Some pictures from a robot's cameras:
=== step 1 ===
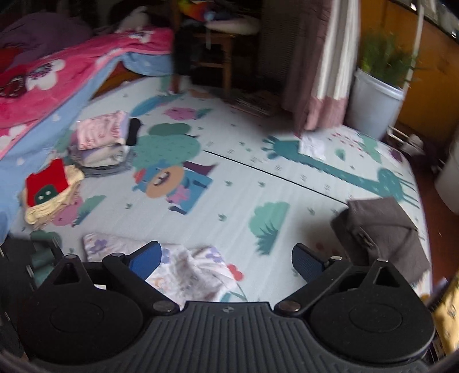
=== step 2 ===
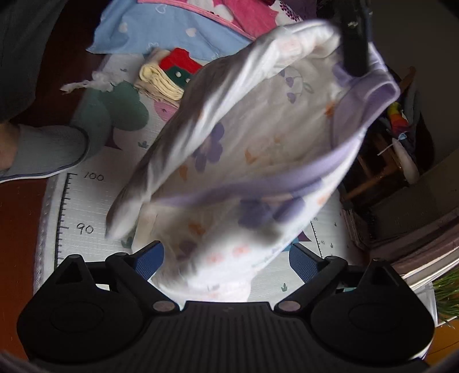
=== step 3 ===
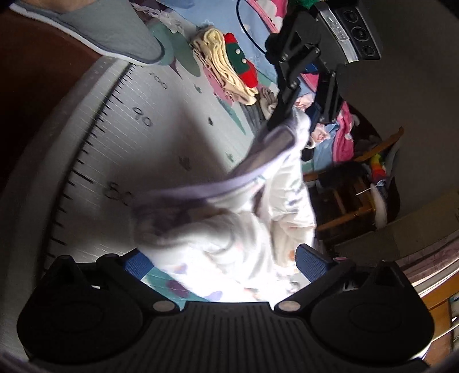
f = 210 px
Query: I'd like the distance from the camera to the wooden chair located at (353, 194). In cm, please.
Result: about 119.0 centimetres
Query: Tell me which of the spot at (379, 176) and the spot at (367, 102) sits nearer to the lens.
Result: the spot at (379, 176)
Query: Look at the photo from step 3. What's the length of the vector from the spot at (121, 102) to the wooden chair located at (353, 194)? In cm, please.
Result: about 136.9 centimetres
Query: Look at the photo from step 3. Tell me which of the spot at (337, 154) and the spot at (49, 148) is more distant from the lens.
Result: the spot at (337, 154)
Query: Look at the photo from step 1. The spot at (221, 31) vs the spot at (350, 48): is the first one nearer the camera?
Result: no
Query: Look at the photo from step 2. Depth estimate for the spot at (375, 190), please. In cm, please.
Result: about 119.9 centimetres
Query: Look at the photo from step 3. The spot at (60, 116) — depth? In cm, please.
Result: about 11.8 centimetres
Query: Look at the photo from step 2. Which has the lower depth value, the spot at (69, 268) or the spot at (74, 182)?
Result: the spot at (69, 268)
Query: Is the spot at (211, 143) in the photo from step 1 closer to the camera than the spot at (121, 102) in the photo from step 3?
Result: no
